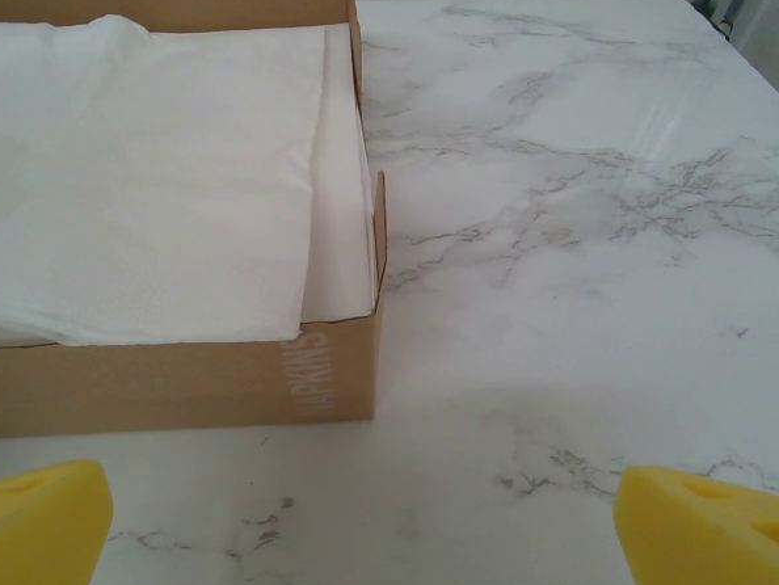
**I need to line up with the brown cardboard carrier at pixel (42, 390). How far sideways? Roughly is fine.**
Left 9 centimeters

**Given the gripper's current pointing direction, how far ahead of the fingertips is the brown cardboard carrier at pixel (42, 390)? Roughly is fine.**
4 centimeters

